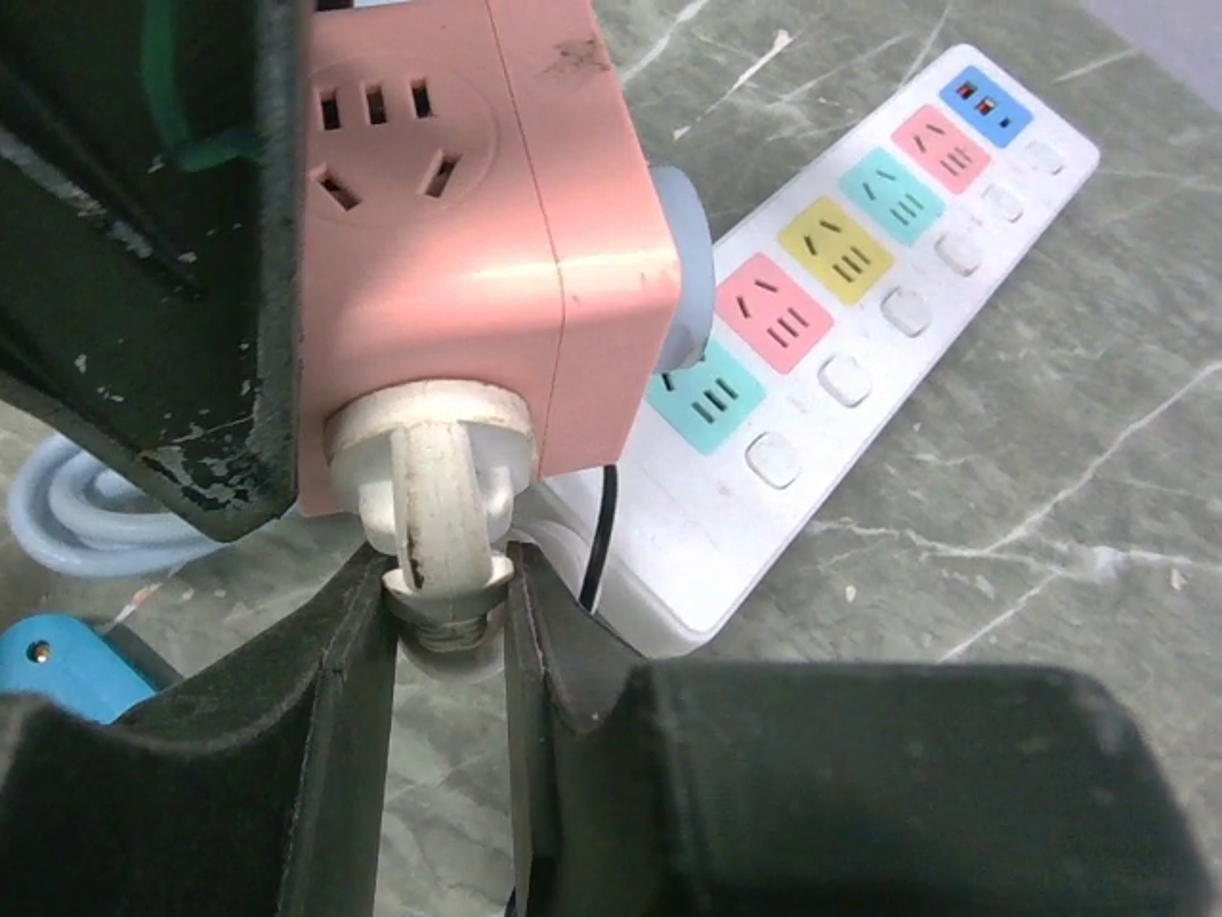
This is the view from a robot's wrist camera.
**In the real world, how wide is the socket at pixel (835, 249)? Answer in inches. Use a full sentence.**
The real width of the socket at pixel (835, 249) is roughly 1.4 in.

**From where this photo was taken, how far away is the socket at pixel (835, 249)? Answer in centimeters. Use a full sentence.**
Relative to the camera, the socket at pixel (835, 249) sits at a depth of 29.7 cm.

